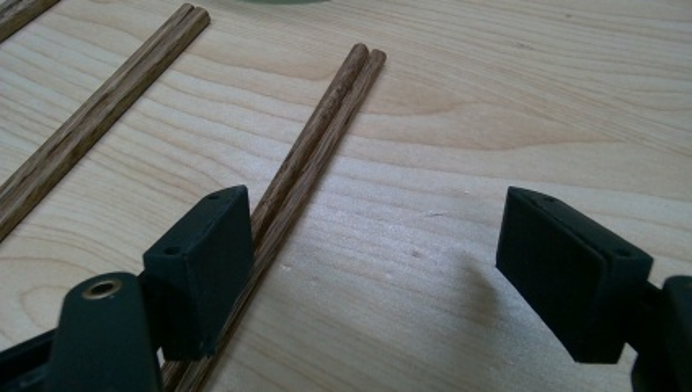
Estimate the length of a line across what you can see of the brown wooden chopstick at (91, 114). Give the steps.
True span ≈ 1.4 cm
Opposite edges: (82, 105), (106, 129)
Span in the image = √((106 − 82)² + (129 − 105)²) = 34 px
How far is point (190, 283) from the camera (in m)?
0.06
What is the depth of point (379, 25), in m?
0.17
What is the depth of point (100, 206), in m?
0.12
